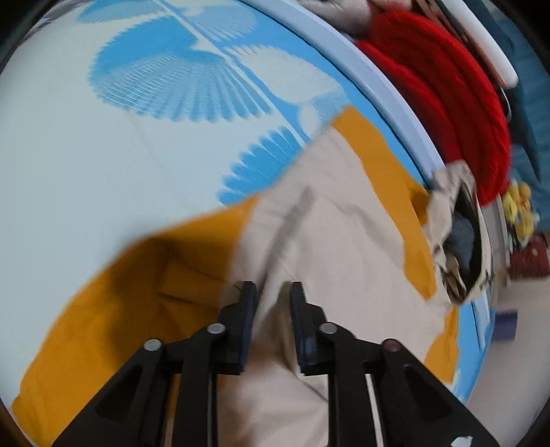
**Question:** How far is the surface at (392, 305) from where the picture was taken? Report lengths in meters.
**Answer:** 0.179

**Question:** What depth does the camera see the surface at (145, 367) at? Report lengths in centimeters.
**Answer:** 5.2

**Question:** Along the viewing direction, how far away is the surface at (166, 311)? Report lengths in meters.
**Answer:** 0.118

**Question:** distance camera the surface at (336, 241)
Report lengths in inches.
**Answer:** 6.0

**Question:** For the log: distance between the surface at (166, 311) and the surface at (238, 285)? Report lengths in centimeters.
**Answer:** 5.2

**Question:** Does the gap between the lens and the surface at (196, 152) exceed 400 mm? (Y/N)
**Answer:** N

